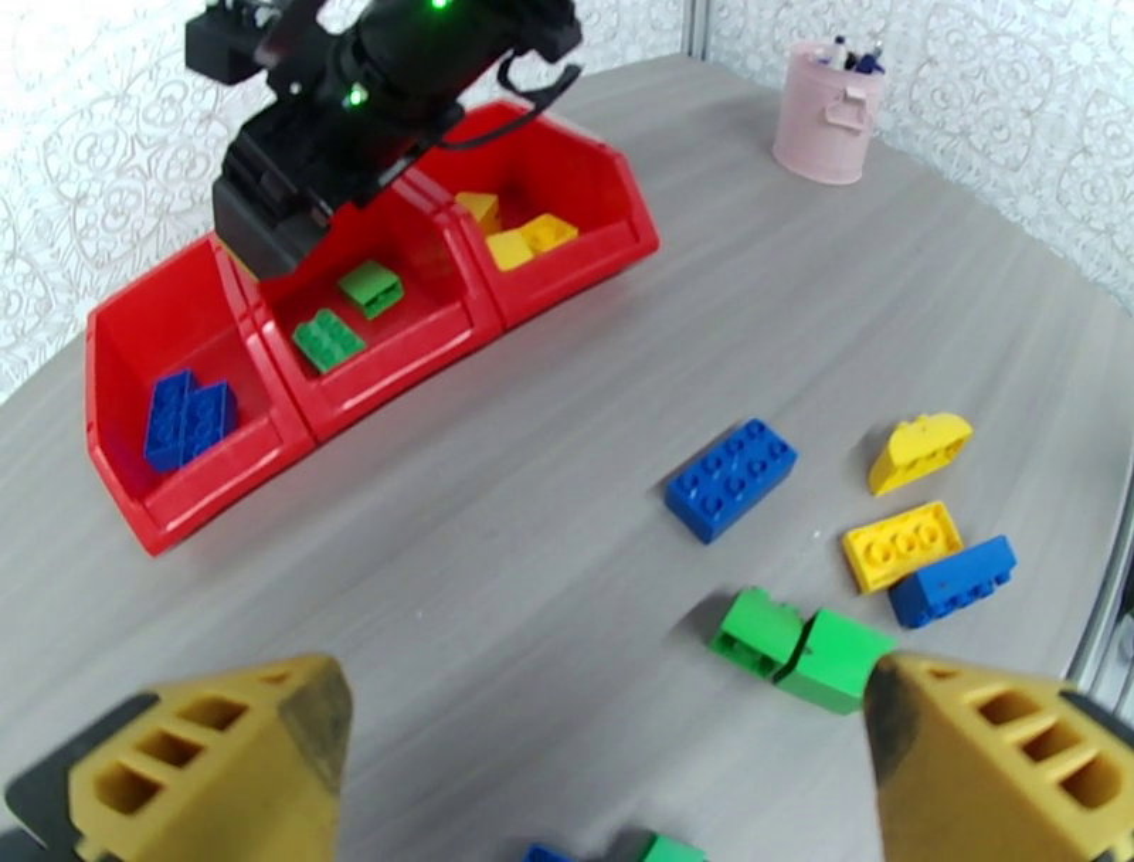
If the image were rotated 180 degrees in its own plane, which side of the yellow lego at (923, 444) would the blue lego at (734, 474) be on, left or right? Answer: Right
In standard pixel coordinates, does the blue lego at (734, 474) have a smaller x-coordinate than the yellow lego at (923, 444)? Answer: Yes
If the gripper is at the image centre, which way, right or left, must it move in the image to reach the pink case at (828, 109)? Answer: Right
